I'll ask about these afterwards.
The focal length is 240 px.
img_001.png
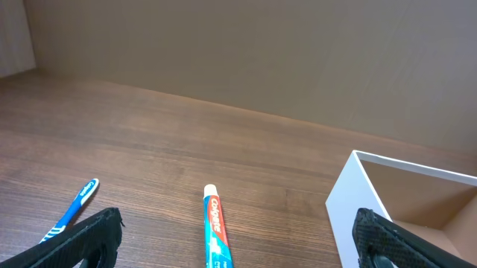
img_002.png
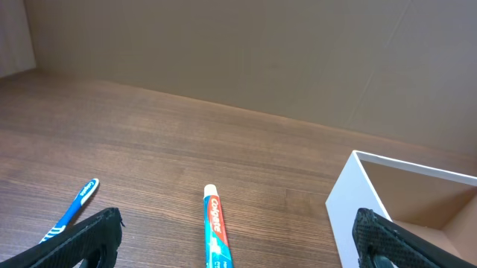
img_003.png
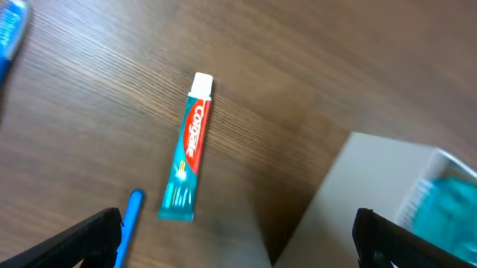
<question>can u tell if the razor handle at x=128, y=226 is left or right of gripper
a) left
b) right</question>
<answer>a) left</answer>
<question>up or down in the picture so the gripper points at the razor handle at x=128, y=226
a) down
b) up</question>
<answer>a) down</answer>
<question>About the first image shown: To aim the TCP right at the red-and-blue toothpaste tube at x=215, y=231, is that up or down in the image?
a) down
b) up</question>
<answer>a) down</answer>
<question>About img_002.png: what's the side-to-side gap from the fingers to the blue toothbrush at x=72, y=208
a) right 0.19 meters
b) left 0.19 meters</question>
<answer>b) left 0.19 meters</answer>
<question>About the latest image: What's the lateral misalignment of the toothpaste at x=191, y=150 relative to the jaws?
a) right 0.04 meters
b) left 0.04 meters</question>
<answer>b) left 0.04 meters</answer>
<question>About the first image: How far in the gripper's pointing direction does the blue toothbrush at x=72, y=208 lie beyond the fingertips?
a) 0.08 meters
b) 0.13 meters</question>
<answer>b) 0.13 meters</answer>
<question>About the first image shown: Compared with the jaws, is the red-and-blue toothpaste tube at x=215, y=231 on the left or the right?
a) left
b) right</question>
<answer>a) left</answer>
